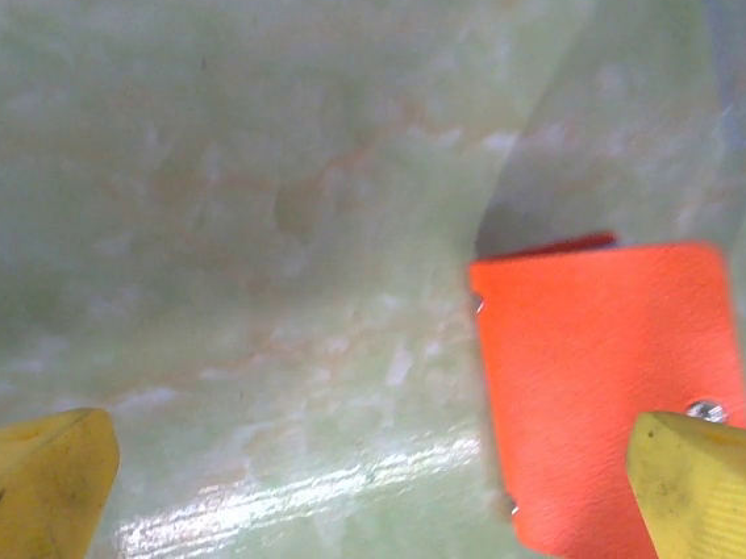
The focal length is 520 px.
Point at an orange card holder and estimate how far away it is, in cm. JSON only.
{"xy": [603, 336], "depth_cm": 15.7}
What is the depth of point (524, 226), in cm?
19.9
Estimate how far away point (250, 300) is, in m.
0.169
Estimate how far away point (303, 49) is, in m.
0.176
